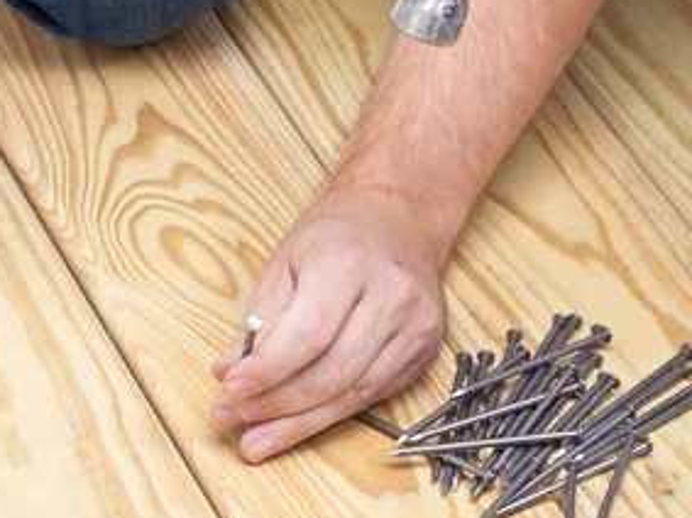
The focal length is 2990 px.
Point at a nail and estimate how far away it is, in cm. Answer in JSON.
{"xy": [485, 443], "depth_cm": 137.5}
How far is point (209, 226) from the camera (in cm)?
149.5
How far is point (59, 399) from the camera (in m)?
1.400
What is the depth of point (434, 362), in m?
1.422
